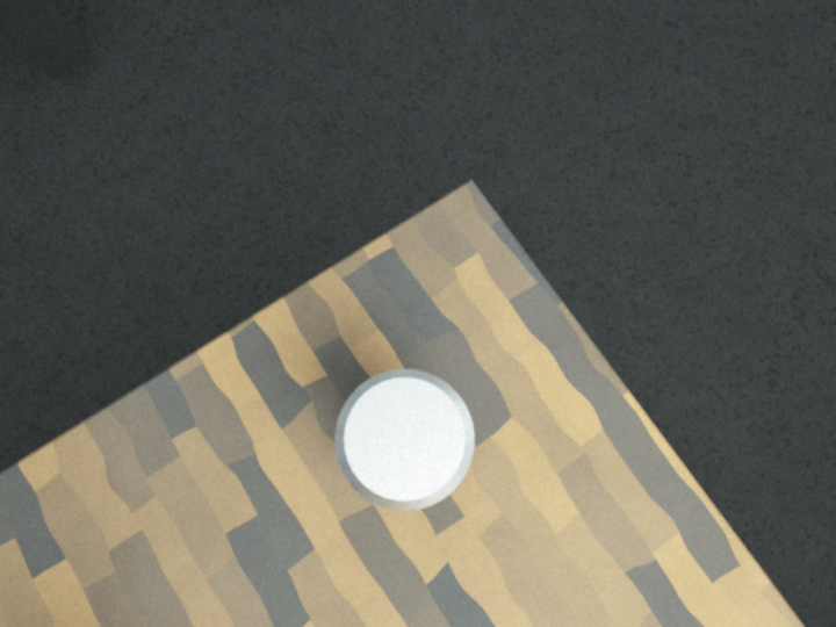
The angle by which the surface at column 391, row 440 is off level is 0°.
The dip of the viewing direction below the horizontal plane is 76°.
